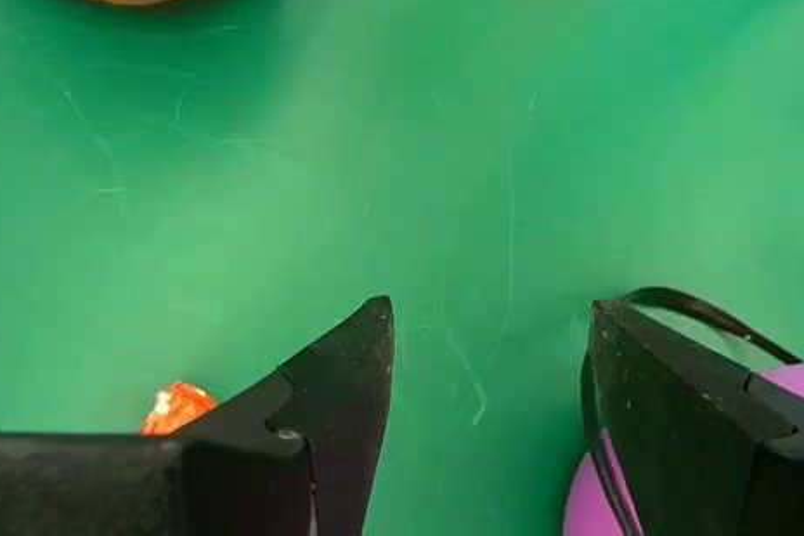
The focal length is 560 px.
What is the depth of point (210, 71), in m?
0.28
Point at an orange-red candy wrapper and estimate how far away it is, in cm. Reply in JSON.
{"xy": [184, 403], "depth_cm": 21.2}
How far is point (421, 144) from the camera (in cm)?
30.2
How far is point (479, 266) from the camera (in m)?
0.29
